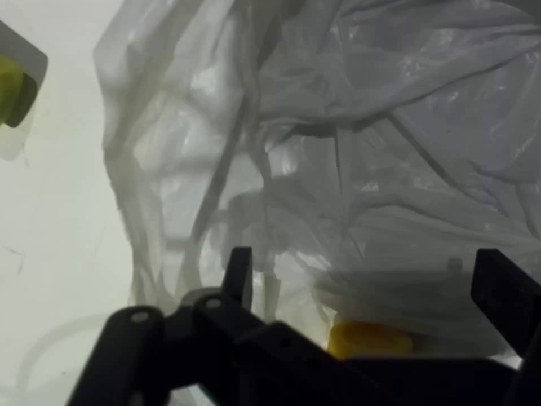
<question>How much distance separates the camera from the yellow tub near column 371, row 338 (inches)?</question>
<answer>It's 7.5 inches away.</answer>
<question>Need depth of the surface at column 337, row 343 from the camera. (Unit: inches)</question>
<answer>That's 7.4 inches.</answer>
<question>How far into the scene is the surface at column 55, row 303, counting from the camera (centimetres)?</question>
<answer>Its depth is about 22.2 centimetres.</answer>
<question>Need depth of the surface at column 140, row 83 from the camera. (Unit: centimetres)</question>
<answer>Looks like 13.2 centimetres.</answer>
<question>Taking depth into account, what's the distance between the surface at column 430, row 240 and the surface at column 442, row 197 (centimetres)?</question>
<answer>Around 2.1 centimetres.</answer>
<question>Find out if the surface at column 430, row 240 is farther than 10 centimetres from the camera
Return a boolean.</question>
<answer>True</answer>
